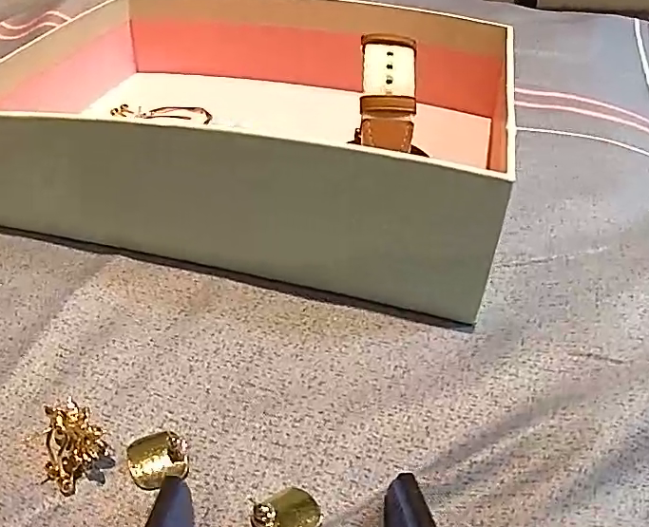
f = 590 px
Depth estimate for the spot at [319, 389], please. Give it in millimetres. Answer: 141 mm
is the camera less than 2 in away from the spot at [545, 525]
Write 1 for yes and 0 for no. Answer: 0
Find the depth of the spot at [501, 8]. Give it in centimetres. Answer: 40.3 cm
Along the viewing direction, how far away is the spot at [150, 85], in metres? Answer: 0.290 m
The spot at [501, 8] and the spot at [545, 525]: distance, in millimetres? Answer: 397 mm
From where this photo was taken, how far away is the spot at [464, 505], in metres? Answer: 0.112 m
